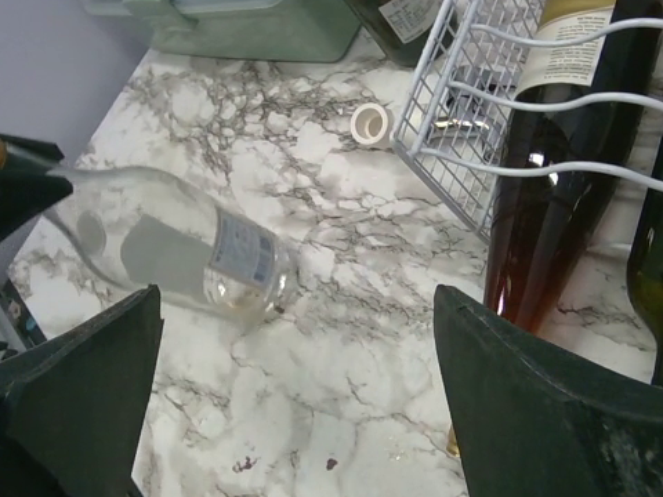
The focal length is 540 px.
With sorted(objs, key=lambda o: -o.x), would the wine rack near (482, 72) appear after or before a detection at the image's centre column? before
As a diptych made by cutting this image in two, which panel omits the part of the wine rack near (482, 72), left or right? left
